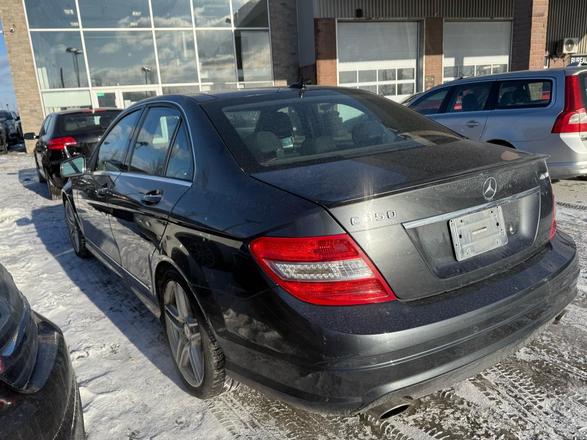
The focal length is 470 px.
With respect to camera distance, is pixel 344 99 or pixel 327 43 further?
pixel 327 43

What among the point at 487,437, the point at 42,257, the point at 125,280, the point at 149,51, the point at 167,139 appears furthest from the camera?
the point at 149,51

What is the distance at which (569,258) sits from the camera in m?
2.33

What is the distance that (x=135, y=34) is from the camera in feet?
55.4

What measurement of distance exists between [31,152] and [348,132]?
61.4 ft

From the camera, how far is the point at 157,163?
9.34ft

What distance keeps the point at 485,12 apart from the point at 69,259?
1991 cm

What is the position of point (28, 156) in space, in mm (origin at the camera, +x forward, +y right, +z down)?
(17827, -10025, -2400)

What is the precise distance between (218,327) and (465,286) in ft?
3.52

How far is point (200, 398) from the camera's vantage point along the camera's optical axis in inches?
97.9

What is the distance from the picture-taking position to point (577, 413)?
2.24 metres

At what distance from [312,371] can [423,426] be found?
85cm

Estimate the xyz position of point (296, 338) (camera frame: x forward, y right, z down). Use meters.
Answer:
(1.74, 0.01, 0.44)

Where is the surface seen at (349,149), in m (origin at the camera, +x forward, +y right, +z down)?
(2.42, 0.29, -0.36)

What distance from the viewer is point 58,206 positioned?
26.2 feet

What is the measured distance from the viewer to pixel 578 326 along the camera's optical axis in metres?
3.01

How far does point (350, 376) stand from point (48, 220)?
259 inches

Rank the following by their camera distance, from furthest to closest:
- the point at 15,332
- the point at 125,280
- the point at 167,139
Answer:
the point at 125,280, the point at 167,139, the point at 15,332

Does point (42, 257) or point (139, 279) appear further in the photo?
point (42, 257)

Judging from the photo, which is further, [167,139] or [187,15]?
[187,15]

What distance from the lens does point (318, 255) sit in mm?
1708

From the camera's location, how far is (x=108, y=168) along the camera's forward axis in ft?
12.1

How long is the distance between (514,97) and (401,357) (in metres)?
5.44
